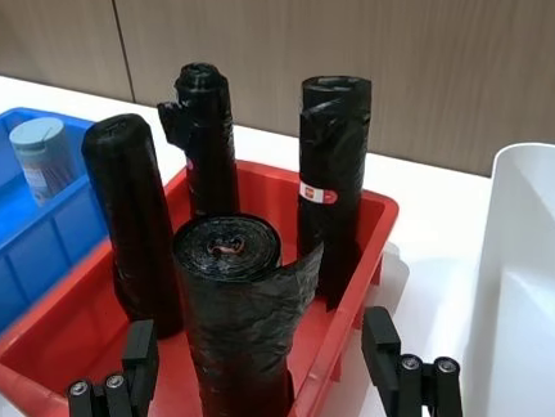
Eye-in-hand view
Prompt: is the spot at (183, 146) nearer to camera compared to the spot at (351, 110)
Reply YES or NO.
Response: NO

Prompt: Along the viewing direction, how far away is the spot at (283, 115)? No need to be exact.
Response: 59 cm, roughly.

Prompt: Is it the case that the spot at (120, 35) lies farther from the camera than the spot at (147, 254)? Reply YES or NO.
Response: YES

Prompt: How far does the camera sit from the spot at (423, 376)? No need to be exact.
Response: It's roughly 14 cm from the lens.

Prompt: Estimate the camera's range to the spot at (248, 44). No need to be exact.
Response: I'd estimate 55 cm.

